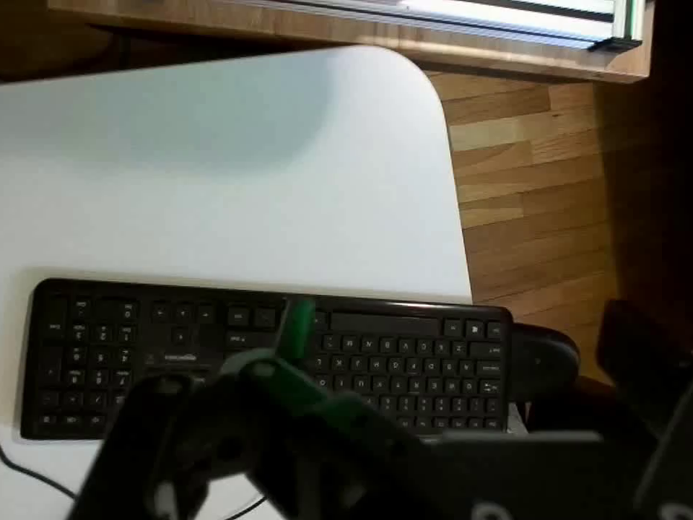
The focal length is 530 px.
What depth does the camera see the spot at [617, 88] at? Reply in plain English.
The depth at the spot at [617, 88] is 139.0 centimetres.
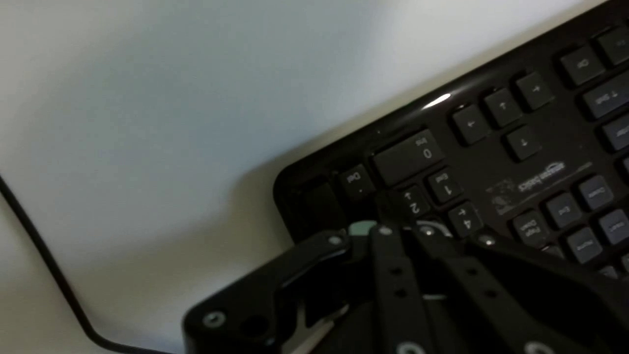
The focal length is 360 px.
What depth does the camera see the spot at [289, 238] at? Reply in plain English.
The depth at the spot at [289, 238] is 18.9 centimetres.
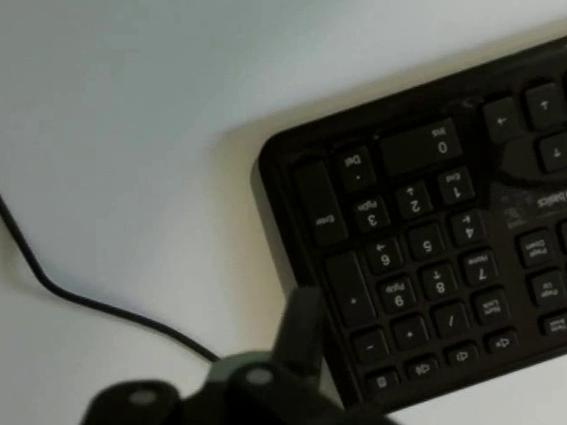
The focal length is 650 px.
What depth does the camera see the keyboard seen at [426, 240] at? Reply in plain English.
The depth at the keyboard seen at [426, 240] is 27.5 centimetres.
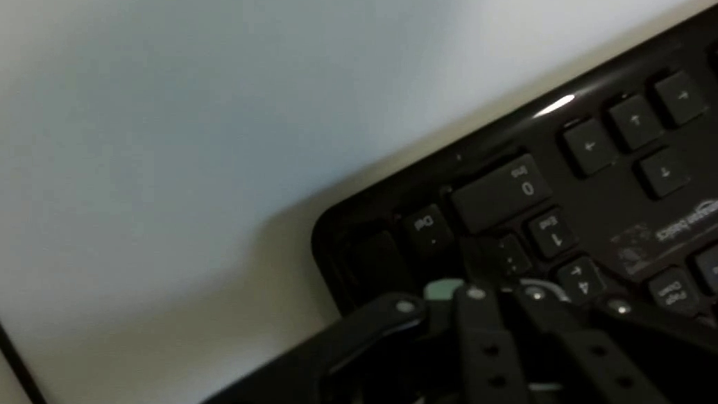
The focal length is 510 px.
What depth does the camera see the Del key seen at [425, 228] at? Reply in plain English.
The depth at the Del key seen at [425, 228] is 17.4 centimetres.
